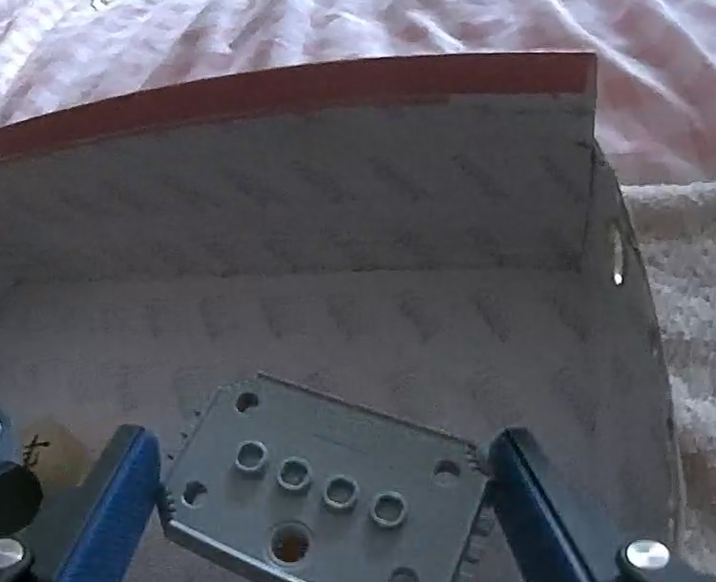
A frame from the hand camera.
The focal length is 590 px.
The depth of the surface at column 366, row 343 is 7.9 in.
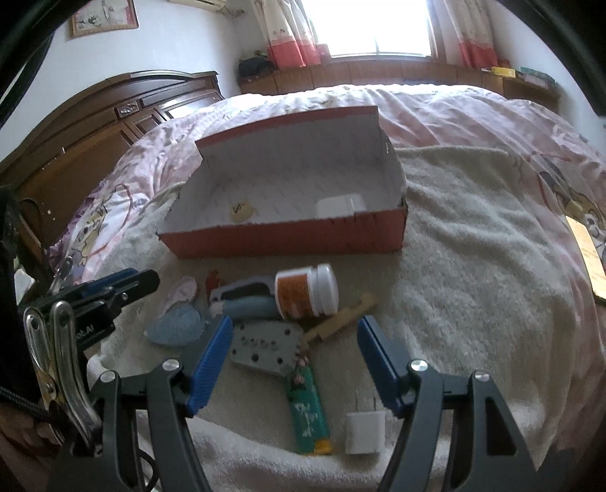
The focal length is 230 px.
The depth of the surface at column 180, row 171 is 19.2 in.
